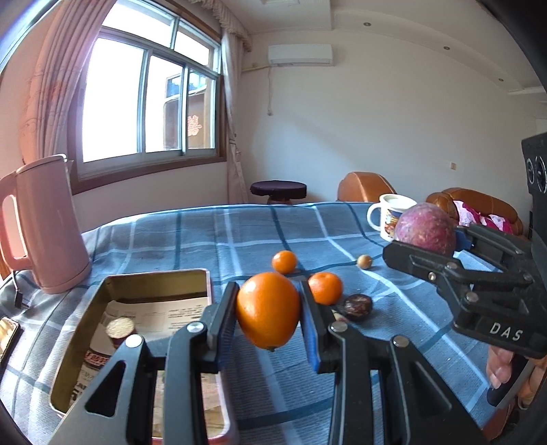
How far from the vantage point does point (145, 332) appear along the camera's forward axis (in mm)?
191

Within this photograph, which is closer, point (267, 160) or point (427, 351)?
point (427, 351)

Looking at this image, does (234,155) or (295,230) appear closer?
(295,230)

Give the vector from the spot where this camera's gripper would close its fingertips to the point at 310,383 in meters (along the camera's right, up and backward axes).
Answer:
(0.039, -0.098, -0.018)

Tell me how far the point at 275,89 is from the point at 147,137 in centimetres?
168.4

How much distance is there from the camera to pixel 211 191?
210.3 cm

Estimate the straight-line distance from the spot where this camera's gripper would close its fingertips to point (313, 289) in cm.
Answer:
13.4

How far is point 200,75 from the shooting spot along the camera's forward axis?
1.634 metres

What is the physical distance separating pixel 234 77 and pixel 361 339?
254.7cm

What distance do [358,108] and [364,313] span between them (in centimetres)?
254.6

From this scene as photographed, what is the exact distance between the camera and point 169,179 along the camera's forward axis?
57.55 inches

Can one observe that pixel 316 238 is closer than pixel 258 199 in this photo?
Yes

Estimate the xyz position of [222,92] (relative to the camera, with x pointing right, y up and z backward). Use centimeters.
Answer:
(-51.4, 161.6, -194.7)

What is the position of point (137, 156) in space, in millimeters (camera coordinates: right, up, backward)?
(-890, 533, -1160)

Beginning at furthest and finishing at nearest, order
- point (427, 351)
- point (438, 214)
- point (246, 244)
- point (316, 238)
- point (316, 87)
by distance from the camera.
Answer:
point (316, 87)
point (316, 238)
point (246, 244)
point (427, 351)
point (438, 214)

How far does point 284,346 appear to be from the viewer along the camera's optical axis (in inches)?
7.54

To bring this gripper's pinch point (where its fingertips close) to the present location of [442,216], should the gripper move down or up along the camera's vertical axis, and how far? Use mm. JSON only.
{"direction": "up", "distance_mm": 46}

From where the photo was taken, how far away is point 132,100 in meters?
1.005

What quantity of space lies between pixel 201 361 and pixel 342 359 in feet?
0.166

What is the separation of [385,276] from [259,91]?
2647 mm

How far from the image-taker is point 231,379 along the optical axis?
0.152 m

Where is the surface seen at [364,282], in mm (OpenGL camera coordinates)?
(150, -75, -292)

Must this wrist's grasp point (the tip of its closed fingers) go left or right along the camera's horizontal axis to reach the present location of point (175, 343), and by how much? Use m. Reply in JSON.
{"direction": "left", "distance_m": 0.034}

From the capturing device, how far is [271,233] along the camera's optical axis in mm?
425

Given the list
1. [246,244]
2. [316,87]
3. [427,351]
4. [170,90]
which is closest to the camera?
[427,351]

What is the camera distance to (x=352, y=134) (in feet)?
6.939

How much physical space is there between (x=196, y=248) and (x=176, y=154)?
156.9cm
